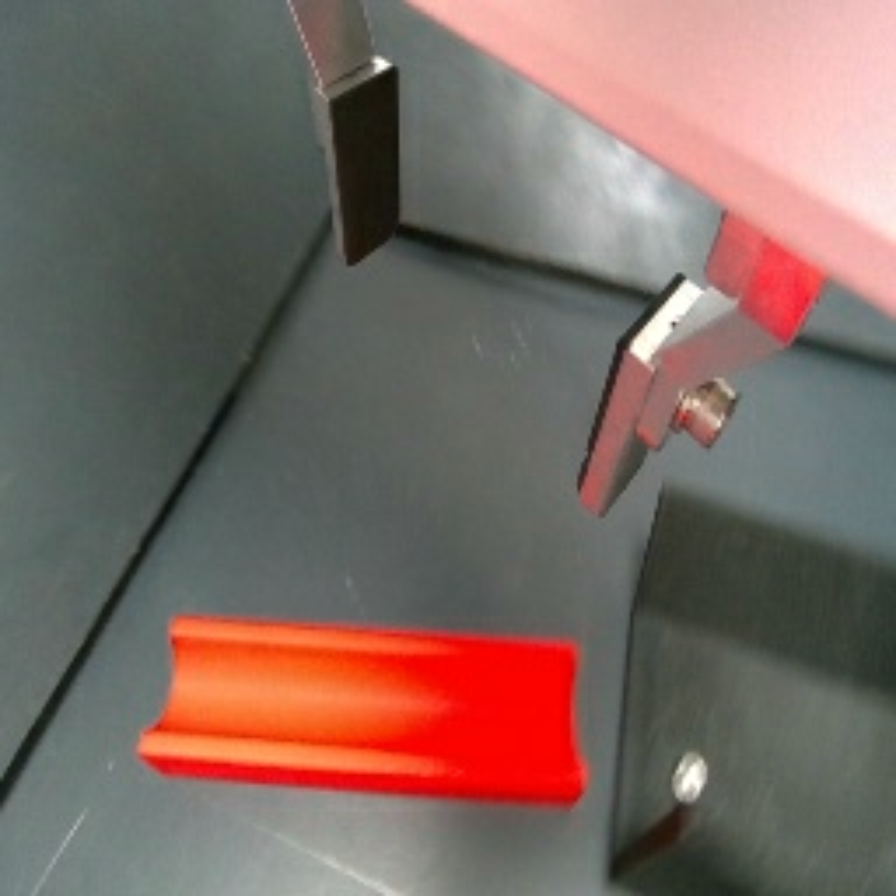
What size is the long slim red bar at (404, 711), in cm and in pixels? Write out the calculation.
True span ≈ 14.6 cm
Edge pixels: (169, 696), (570, 723)
Apparent span = √((570 - 169)² + (723 - 696)²) = 402 px
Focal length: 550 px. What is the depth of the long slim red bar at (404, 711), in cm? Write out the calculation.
Distance = focal length · true span / apparent span = 550 · 14.6 / 402 = 20.0 cm
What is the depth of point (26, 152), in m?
0.223
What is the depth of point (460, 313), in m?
0.313
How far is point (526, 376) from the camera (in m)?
0.291
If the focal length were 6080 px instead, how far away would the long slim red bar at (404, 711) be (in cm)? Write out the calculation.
Distance = focal length · true span / apparent span = 6080 · 14.6 / 402 = 220.8 cm
